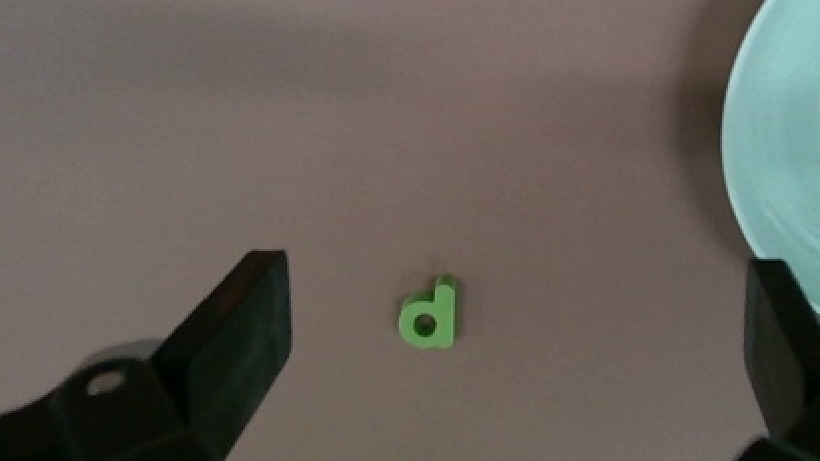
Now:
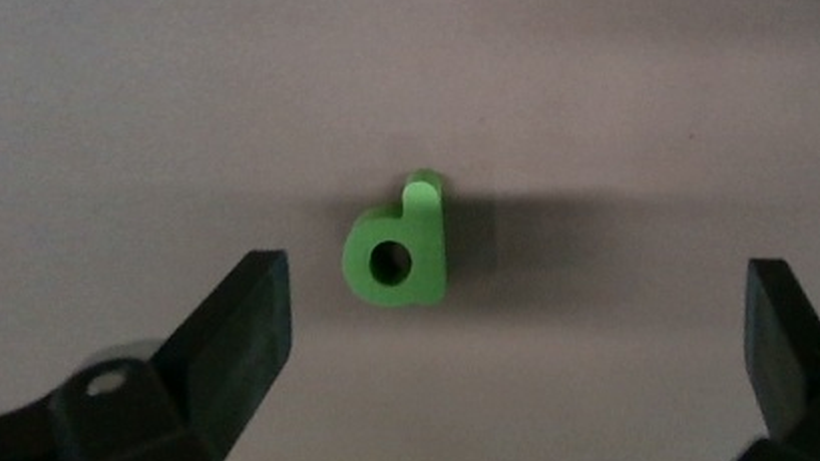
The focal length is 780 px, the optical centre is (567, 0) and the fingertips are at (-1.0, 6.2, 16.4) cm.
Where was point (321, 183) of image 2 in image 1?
[387, 279]
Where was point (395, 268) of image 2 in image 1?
[426, 327]
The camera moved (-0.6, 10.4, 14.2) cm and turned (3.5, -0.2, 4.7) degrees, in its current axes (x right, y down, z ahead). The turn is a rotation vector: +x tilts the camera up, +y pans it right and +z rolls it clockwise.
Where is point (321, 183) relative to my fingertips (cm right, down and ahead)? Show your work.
Match in image 1: (387, 279)
Lens distortion: small
With the camera's turn undone = (387, 279) rotated by (-3.5, 0.2, -4.7) degrees = (411, 348)
Parallax in y = 348 − 183 = 165 px
Pixels from centre = 348 − 0 = 348 px
Depth = (focal length × move down − pixels from centre × move ahead) / parallax = (780 × 10.4 − 348 × 14.2) / 165 = (8112 − 4941.6) / 165 = 3170.4 / 165 = 19.2 cm
Right of the camera = (x − centre x) × depth / focal length = (321 − 567) × 19.2 / 780 = -6.1 cm
Down from the camera = (y − centre y) × depth / focal length = (183 − 0) × 19.2 / 780 = 4.5 cm
From the fingertips = (right, down, depth) − fingertips = (-6.1, 4.5, 19.2) − (-1.0, 6.2, 16.4) = (-5.1, -1.7, 2.8) cm
Would closing now pinch that exact spot? no
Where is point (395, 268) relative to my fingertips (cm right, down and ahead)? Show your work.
Match in image 1: (426, 327)
Lens distortion: small
With the camera's turn undone = (426, 327) rotated by (-3.5, 0.2, -4.7) degrees = (455, 395)
Parallax in y = 395 − 268 = 127 px
Pixels from centre = 395 − 0 = 395 px
Depth = (focal length × move down − pixels from centre × move ahead) / parallax = (780 × 10.4 − 395 × 14.2) / 127 = (8112 − 5609) / 127 = 2503 / 127 = 19.7 cm
Right of the camera = (x − centre x) × depth / focal length = (395 − 567) × 19.7 / 780 = -4.3 cm
Down from the camera = (y − centre y) × depth / focal length = (268 − 0) × 19.7 / 780 = 6.8 cm
From the fingertips = (right, down, depth) − fingertips = (-4.3, 6.8, 19.7) − (-1.0, 6.2, 16.4) = (-3.3, 0.6, 3.3) cm
Would closing now pinch that exact spot? no
